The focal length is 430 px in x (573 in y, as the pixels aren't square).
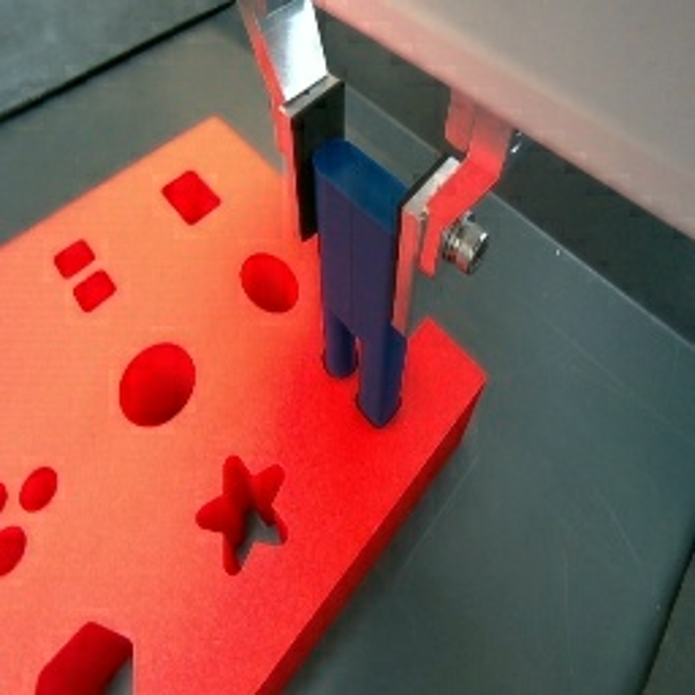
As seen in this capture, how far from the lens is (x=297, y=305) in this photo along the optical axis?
22.4 cm

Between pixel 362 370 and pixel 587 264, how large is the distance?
22.4cm

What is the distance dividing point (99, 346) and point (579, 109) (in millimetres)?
217

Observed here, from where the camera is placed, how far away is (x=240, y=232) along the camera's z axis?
0.25 metres

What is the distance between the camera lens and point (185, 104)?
390 mm

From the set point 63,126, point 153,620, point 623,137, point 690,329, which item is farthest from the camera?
point 63,126

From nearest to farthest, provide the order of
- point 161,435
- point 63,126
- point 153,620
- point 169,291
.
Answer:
point 153,620
point 161,435
point 169,291
point 63,126

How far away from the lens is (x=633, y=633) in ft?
0.67

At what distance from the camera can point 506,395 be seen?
260mm

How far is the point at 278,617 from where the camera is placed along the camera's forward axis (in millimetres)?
158

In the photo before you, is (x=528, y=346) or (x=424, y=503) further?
(x=528, y=346)

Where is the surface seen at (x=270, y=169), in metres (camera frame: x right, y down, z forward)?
(-0.045, -0.086, 0.273)

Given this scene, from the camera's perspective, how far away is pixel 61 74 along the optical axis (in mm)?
393

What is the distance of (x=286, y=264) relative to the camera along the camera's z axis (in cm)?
23.7

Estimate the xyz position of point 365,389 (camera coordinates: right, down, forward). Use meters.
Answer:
(0.011, 0.014, 0.183)

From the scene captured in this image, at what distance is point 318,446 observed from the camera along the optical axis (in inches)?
7.44

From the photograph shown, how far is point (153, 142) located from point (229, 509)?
0.919 feet

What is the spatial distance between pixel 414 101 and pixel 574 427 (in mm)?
236

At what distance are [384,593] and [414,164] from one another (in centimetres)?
25.8

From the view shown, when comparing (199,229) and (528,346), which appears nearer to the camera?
(199,229)

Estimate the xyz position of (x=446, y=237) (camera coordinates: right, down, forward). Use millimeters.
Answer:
(27, -21, 109)

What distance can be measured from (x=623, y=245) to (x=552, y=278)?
0.05 m

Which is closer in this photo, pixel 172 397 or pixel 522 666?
pixel 522 666
